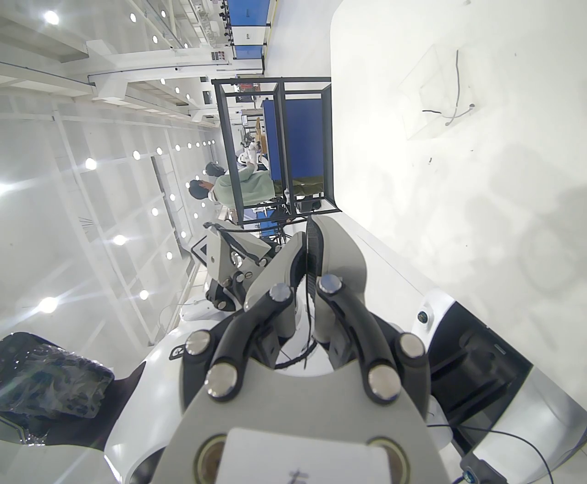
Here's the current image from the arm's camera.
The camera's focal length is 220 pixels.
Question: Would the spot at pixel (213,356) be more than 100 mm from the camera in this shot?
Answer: no

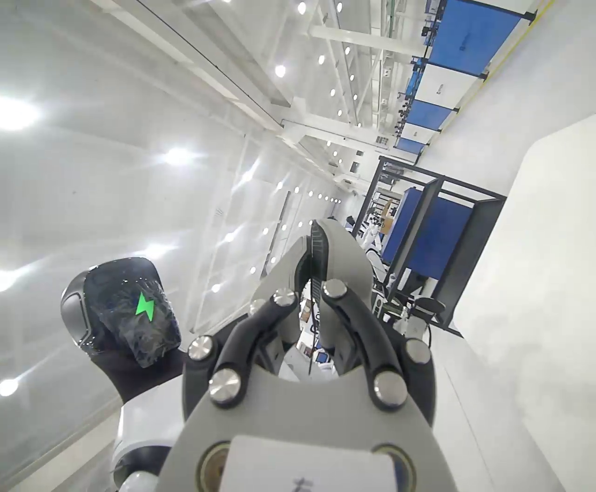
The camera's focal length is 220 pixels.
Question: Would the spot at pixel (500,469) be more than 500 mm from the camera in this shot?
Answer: yes

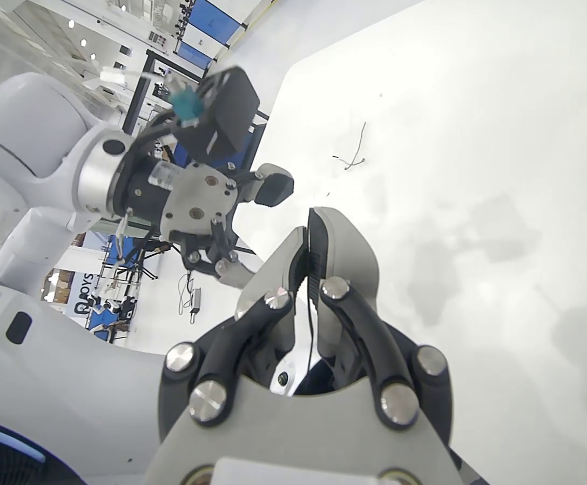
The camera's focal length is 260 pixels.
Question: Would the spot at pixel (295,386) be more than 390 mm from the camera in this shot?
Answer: yes

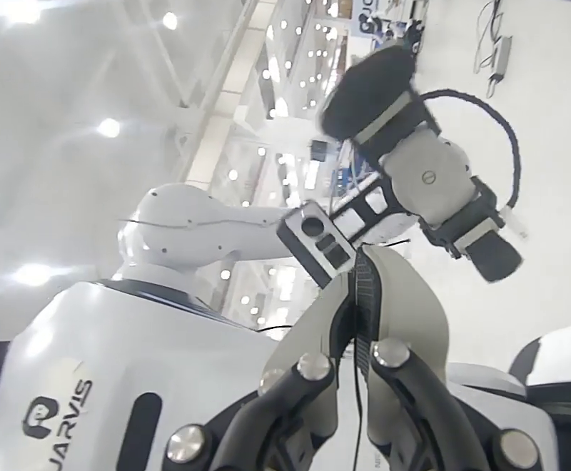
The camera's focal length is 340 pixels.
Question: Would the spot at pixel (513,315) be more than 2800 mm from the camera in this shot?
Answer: no

